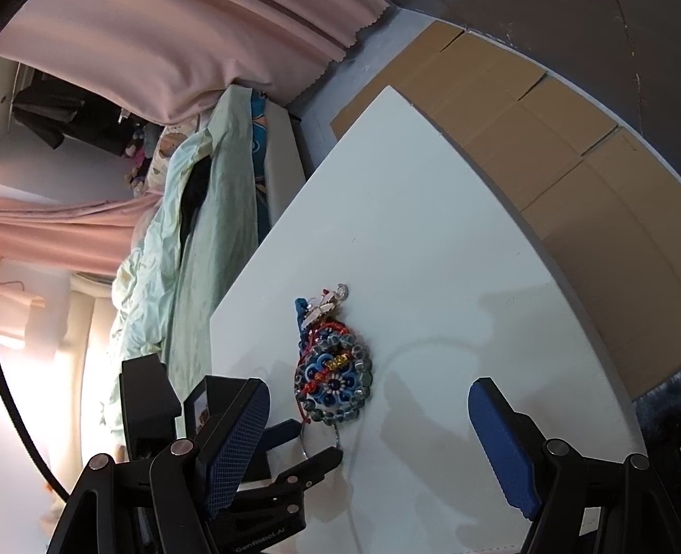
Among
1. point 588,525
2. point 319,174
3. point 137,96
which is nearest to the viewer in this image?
point 588,525

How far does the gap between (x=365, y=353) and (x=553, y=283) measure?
0.423ft

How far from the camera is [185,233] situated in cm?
82.7

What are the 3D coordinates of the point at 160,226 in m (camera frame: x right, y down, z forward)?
(-0.796, -0.235, 1.227)

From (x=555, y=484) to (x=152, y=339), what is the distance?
3.487ft

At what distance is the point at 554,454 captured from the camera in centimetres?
6.4

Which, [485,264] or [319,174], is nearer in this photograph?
[485,264]

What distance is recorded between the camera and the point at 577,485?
5.0 cm

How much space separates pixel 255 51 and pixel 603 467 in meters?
1.703

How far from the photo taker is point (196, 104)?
1.308m

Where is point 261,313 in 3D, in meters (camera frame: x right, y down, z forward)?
(-0.090, 0.040, 0.354)

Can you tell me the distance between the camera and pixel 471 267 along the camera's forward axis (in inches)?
6.41

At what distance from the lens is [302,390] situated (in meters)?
0.216

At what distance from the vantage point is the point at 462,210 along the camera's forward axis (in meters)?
0.175

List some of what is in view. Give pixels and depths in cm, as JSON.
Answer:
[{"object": "white counter", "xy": [439, 234], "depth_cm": 18.6}]

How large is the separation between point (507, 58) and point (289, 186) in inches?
31.07

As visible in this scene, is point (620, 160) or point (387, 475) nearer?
point (387, 475)

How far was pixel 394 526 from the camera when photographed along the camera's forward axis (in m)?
0.152
